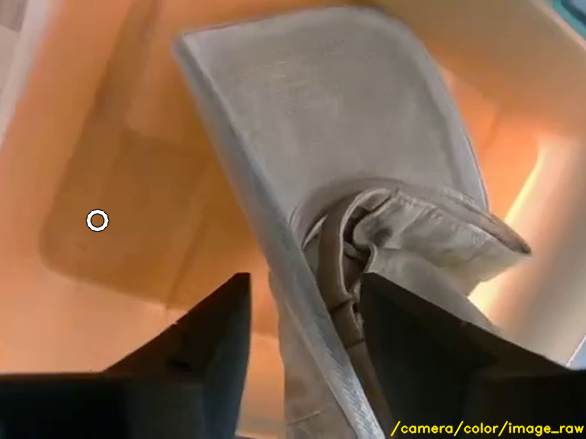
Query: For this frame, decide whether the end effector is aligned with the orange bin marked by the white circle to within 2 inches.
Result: no
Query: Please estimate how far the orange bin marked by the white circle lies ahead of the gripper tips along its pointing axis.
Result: Measured along the approach axis, the fingertips are short of the orange bin marked by the white circle by 3 inches.
